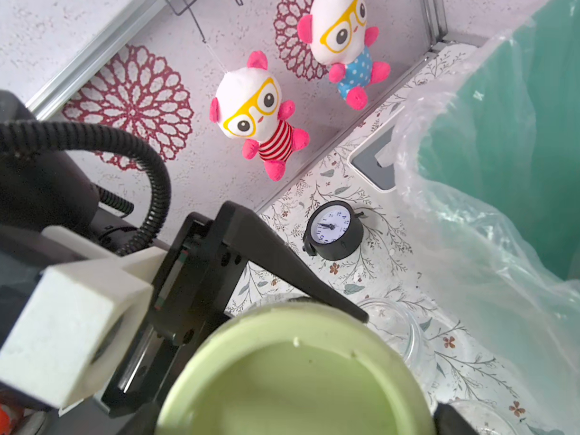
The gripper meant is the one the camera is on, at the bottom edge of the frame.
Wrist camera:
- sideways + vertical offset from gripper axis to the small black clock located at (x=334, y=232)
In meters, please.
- 0.055 meters right, then 0.126 meters down
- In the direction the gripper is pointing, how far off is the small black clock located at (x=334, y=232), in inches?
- 15.9 inches
